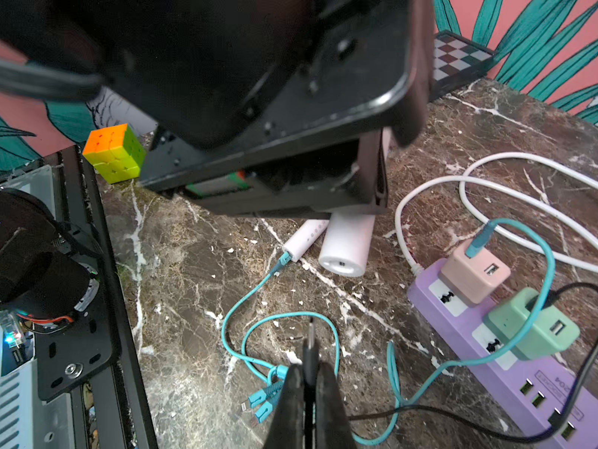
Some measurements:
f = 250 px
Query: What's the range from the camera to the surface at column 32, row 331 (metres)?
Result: Roughly 0.271 m.
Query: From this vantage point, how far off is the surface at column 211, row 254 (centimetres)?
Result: Roughly 31.9 cm.
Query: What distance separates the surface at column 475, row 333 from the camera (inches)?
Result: Roughly 8.4 in.
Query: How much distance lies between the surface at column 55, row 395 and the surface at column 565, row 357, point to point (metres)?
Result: Roughly 0.482 m.
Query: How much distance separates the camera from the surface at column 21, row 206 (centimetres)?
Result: Roughly 22.2 cm.
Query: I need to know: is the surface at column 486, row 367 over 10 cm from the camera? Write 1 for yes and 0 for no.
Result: 1
